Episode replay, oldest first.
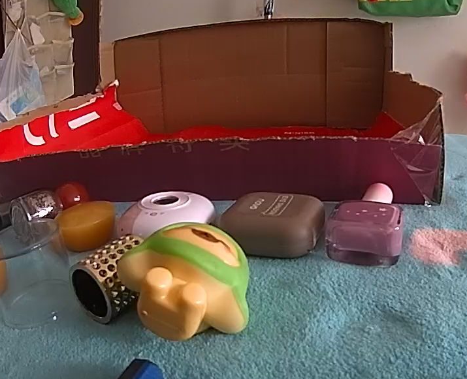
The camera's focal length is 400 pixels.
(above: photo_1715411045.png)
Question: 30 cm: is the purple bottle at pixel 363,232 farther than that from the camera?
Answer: No.

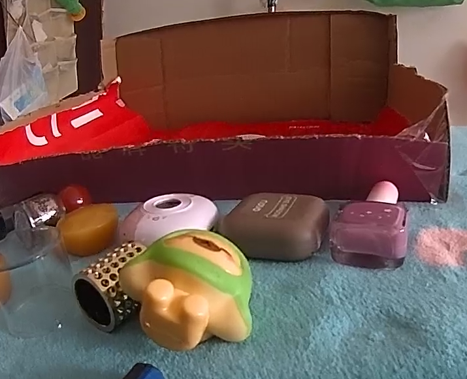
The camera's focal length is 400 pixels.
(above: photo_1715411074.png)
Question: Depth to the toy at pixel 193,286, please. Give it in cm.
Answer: Close to 11.9 cm.

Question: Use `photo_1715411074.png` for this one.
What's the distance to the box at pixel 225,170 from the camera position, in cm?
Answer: Close to 24.7 cm.

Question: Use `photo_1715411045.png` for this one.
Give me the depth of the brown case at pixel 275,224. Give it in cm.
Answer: The depth is 18.1 cm.

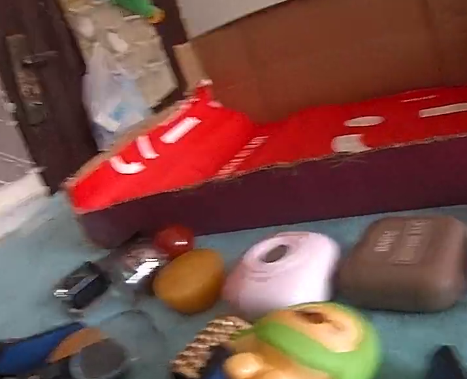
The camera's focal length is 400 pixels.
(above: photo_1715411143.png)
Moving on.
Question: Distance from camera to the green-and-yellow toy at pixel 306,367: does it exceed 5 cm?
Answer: Yes.

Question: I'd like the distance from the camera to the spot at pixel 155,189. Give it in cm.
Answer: Depth: 36.1 cm.

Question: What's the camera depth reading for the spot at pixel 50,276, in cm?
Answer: Approximately 33.0 cm.

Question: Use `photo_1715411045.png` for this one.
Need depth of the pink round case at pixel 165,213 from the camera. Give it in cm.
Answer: 18.8 cm.

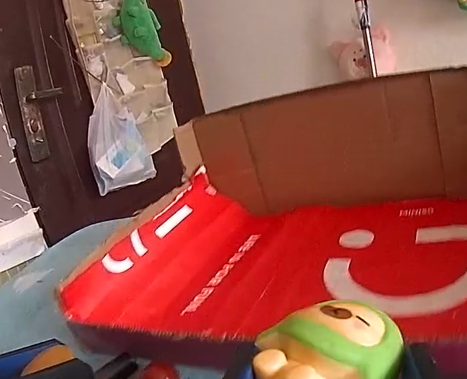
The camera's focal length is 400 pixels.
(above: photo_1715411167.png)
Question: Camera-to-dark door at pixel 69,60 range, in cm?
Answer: 107.7 cm or so.

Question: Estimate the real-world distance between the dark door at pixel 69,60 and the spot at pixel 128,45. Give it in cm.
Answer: 21.6 cm

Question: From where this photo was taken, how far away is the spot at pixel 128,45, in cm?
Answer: Roughly 121.7 cm from the viewpoint.

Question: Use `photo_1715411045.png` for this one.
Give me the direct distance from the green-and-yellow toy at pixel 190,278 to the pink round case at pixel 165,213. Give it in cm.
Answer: Roughly 7.2 cm.

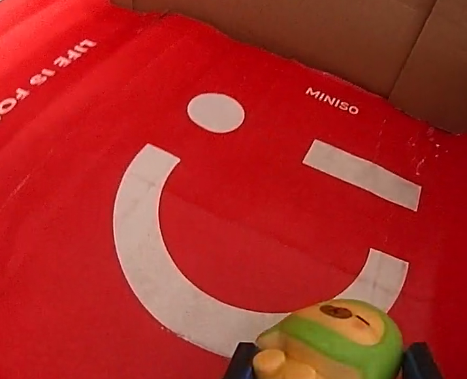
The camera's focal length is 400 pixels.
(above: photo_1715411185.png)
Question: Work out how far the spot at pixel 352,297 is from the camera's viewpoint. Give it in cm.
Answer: Estimated at 15.5 cm.

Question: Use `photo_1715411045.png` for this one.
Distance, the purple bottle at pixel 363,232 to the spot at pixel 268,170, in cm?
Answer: 8.8 cm

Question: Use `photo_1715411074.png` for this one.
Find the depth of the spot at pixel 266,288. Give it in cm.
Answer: About 16.0 cm.

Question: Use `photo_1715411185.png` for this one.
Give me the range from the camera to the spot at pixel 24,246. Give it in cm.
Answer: Approximately 15.3 cm.

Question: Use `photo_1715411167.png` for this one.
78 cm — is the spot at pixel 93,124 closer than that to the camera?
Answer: No.

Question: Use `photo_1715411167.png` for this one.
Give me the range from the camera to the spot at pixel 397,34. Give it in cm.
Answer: Estimated at 109.6 cm.

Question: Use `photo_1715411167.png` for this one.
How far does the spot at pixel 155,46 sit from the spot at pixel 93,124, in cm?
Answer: The distance is about 33.0 cm.

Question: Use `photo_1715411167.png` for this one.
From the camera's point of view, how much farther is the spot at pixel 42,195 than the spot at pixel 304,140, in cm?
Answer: 56.9 cm.

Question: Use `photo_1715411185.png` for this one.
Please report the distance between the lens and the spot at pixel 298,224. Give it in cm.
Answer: About 17.8 cm.

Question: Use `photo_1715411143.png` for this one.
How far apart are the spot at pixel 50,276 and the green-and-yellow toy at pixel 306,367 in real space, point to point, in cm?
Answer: About 30.1 cm, straight-line.

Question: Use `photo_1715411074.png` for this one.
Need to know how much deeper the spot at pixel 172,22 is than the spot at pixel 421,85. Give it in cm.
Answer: The spot at pixel 172,22 sits 111.3 cm further back.

